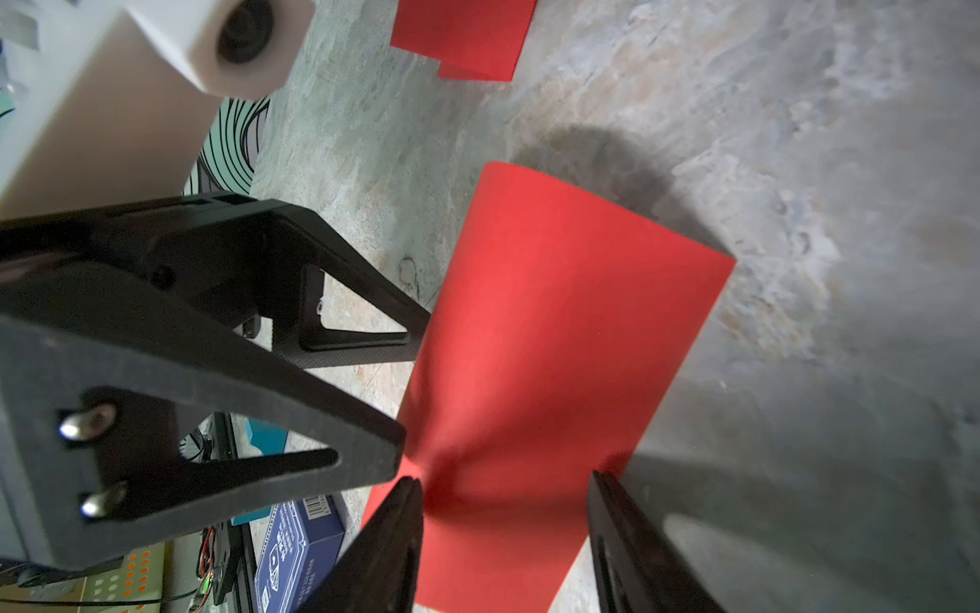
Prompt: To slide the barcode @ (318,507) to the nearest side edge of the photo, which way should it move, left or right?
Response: left

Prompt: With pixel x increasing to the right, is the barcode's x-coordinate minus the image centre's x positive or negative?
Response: negative

